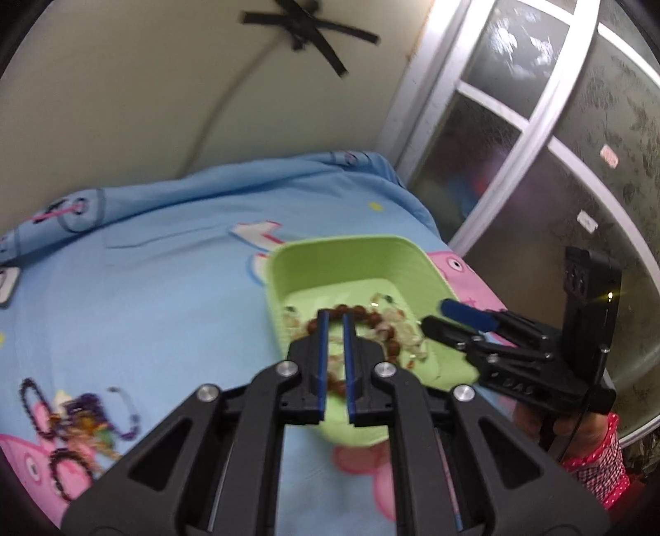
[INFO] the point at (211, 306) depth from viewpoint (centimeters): 22
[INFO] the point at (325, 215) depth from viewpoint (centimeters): 35
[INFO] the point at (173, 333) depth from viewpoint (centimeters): 19
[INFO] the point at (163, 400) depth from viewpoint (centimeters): 15
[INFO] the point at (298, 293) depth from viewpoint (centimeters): 25
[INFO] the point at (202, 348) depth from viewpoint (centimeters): 19
